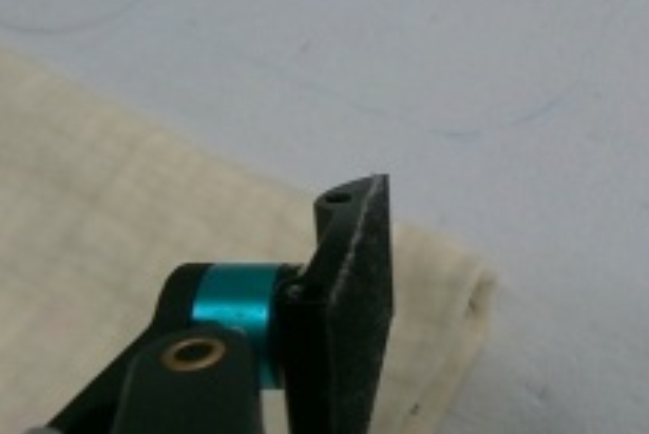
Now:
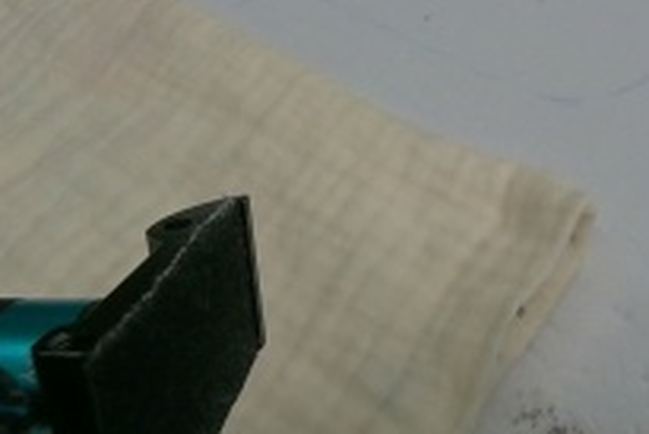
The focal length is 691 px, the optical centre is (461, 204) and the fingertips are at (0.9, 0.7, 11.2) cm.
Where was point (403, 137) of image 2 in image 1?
[269, 203]
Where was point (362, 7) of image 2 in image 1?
[224, 44]
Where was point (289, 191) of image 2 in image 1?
[132, 282]
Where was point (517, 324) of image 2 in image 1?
[412, 424]
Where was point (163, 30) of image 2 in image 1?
out of view
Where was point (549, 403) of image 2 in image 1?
out of view
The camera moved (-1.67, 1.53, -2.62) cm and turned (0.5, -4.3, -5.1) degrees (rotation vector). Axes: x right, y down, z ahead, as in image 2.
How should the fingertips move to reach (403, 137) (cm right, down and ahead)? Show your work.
In image 1: (269, 203)
Lens distortion: small
With the camera's turn undone = (269, 203) rotated by (-0.5, 4.3, 5.1) degrees = (324, 195)
Shift in x = 324 - 403 = -79 px
Pixels from centre = 324 - 461 = -137 px
Depth = (focal length * move right - pixels from centre * move ahead) / shift = (691 * (-1.67) - (-137) * (-2.62)) / (-79) = (-1153.97 - 358.94) / (-79) = -1512.91 / (-79) = 19.2 cm
Right of the camera = (x - centre x) * depth / focal length = (403 - 461) * 19.2 / 691 = -1.6 cm
Down from the camera = (y - centre y) * depth / focal length = (137 - 204) * 19.2 / 691 = -1.9 cm
From the fingertips = (right, down, depth) - fingertips = (-1.6, -1.9, 19.2) - (0.9, 0.7, 11.2) = (-2.5, -2.6, 8.0) cm
Between the fingers? no
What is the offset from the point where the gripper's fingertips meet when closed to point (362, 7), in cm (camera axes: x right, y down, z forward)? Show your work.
In image 1: (224, 44)
Lens distortion: small
With the camera's turn undone = (224, 44) rotated by (-0.5, 4.3, 5.1) degrees = (295, 36)
Shift in x = 295 - 362 = -67 px
Pixels from centre = 295 - 461 = -166 px
Depth = (focal length * move right - pixels from centre * move ahead) / shift = (691 * (-1.67) - (-166) * (-2.62)) / (-67) = (-1153.97 - 434.92) / (-67) = -1588.89 / (-67) = 23.7 cm
Right of the camera = (x - centre x) * depth / focal length = (362 - 461) * 23.7 / 691 = -3.4 cm
Down from the camera = (y - centre y) * depth / focal length = (7 - 204) * 23.7 / 691 = -6.8 cm
From the fingertips = (right, down, depth) - fingertips = (-3.4, -6.8, 23.7) - (0.9, 0.7, 11.2) = (-4.3, -7.5, 12.5) cm
Between the fingers? no
